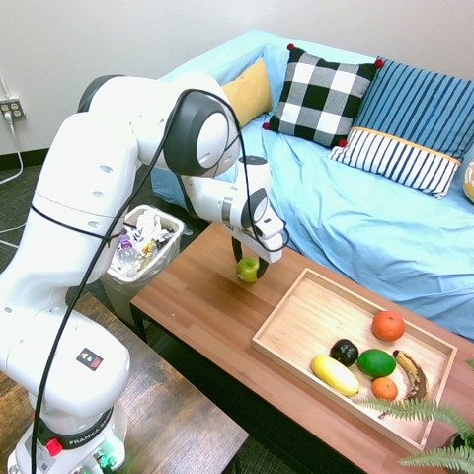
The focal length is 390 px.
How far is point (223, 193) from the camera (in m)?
0.855
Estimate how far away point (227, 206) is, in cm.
84.6
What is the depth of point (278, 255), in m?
0.971
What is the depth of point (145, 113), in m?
0.478
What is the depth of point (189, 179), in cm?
77.9
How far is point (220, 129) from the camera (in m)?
0.474
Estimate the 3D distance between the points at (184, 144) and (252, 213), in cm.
40.9
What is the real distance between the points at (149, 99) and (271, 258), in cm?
58.8
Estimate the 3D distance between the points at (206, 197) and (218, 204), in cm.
3.4
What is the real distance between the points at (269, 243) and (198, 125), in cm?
53.8
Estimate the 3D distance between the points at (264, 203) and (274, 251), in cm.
14.4
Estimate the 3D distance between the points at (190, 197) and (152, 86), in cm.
38.6
